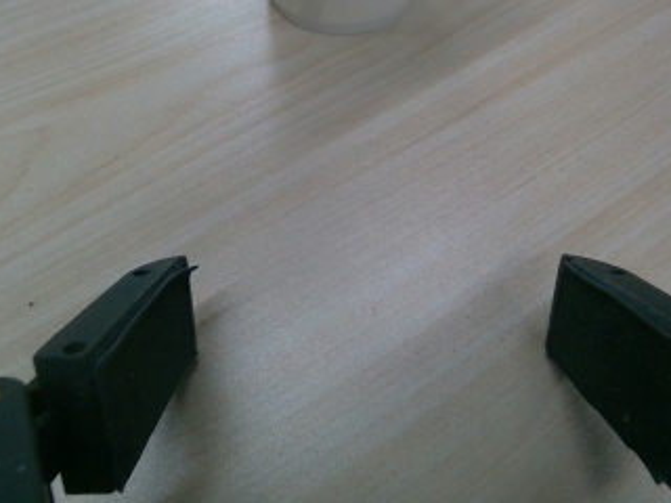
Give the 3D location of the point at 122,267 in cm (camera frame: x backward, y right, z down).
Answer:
(-11.3, -5.4, 0.4)

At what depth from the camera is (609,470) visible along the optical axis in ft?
0.308

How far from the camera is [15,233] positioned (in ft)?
0.382

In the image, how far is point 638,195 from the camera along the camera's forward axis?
0.125m

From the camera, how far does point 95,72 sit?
14.2cm

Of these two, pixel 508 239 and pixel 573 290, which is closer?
pixel 573 290

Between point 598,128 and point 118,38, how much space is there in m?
0.155

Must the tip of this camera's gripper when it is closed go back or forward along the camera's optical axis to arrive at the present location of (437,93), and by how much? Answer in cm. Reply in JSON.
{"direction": "forward", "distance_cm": 2.7}

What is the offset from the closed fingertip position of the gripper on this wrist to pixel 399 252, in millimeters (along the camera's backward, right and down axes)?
(-2, 9, -7)

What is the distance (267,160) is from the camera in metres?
0.128

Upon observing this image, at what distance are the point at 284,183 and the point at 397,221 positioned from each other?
0.032 metres

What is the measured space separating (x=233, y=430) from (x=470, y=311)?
0.060 m

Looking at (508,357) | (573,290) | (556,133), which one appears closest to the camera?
(573,290)

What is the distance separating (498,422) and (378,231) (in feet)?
0.172

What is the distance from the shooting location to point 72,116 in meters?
0.134

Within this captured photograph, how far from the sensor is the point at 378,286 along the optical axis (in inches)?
4.39

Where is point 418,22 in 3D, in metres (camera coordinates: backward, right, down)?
(-0.155, 0.028, -0.078)

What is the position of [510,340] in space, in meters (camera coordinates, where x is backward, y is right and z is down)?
(-0.106, 0.040, 0.021)

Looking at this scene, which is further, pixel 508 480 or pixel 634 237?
pixel 634 237

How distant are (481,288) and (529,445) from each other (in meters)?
0.036

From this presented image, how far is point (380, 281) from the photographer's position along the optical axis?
112mm

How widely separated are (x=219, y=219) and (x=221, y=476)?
61 mm

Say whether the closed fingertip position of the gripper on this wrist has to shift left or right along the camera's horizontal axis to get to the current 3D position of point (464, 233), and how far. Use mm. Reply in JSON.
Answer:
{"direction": "right", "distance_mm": 26}

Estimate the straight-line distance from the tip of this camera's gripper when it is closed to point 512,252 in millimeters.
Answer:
38

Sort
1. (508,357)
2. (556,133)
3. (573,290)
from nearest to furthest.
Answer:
(573,290), (508,357), (556,133)

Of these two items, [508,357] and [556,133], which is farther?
[556,133]

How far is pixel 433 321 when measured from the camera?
4.24 inches
